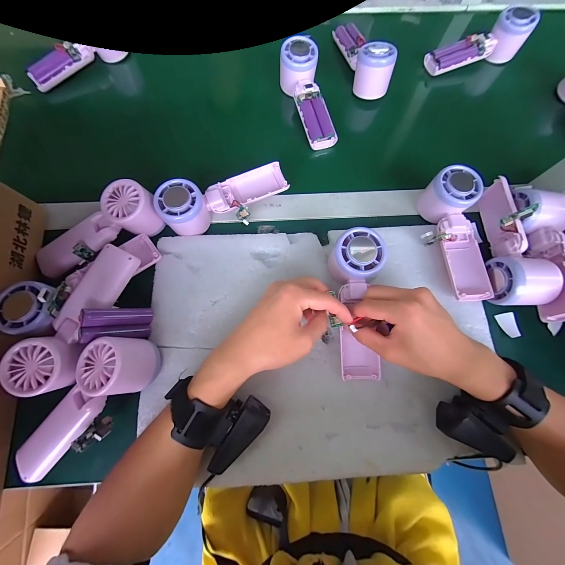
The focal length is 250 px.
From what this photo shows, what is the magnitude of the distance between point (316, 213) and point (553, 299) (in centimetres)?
29.2

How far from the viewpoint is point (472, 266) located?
0.315 metres

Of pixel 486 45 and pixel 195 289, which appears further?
pixel 486 45

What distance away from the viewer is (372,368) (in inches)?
11.51

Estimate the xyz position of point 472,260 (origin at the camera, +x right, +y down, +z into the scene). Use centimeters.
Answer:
(23.6, -2.7, 31.5)

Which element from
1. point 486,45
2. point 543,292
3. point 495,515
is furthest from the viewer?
point 495,515

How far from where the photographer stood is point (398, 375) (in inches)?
11.33

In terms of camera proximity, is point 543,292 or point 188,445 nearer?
point 188,445

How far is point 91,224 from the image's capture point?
0.310 m

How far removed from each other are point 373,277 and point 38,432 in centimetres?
40.8

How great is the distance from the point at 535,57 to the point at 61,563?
3.130ft

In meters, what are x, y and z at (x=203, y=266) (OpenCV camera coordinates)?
(-0.100, -0.020, 0.320)

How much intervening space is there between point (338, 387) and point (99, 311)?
272 mm

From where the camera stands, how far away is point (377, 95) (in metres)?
0.406

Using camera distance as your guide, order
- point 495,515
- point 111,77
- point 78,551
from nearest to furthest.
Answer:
point 78,551 → point 111,77 → point 495,515

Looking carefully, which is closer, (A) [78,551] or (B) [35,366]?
(A) [78,551]

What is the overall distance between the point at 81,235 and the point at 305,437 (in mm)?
351

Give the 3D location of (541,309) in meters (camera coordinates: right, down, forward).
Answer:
(0.307, 0.032, 0.300)

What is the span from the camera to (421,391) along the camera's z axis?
28.3cm

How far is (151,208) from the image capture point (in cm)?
30.5

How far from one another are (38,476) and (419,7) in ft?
2.993

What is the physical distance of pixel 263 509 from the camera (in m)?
0.369

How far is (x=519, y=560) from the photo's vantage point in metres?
0.768
